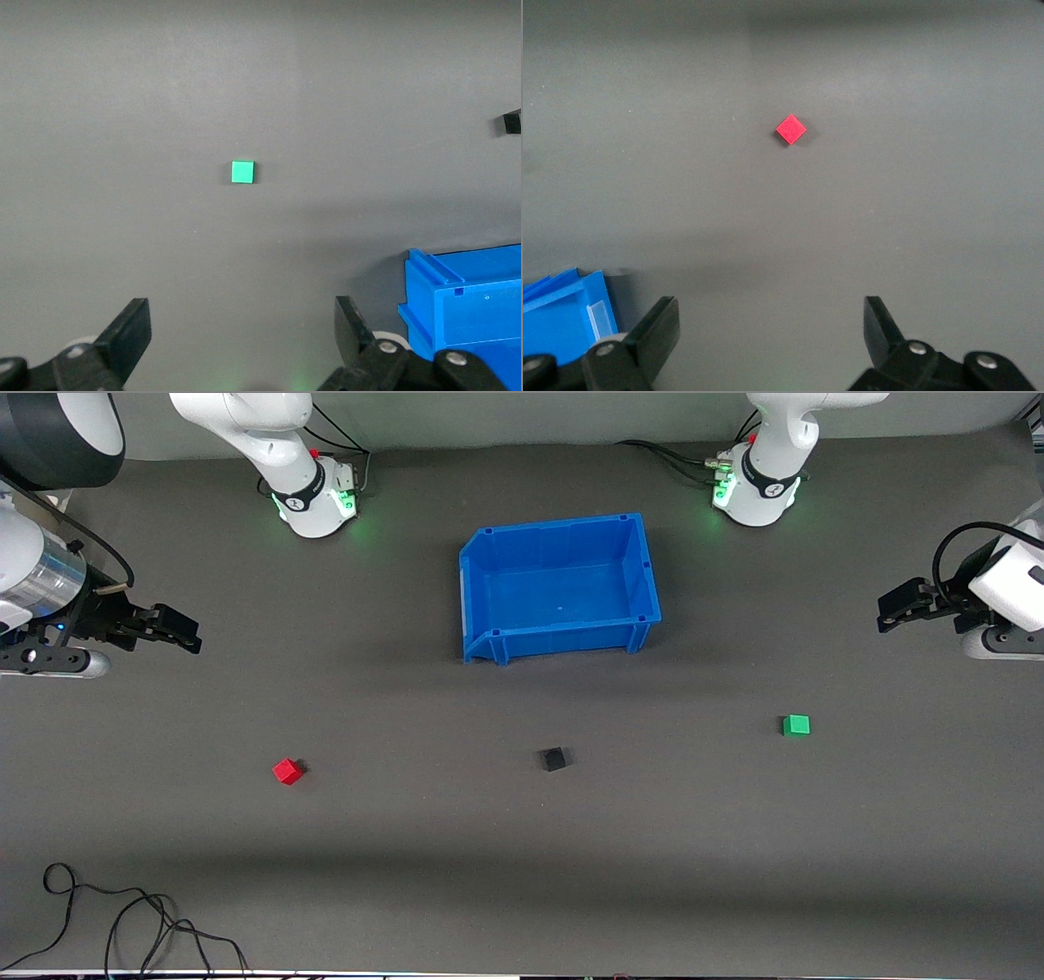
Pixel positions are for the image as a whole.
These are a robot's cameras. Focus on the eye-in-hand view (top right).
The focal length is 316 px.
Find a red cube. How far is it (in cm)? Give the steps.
Position in the image: (791, 128)
Edge pixels: (782, 138), (800, 120)
Size in pixels = √((800 - 782)² + (138 - 120)²) = 25 px
Real size ≈ 4.2 cm
Depth = focal length · real size / size in pixels = 316 · 4.2 / 25 = 53.1 cm
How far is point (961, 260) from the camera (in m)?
0.588
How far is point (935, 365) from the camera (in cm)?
9.6
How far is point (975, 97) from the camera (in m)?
0.534
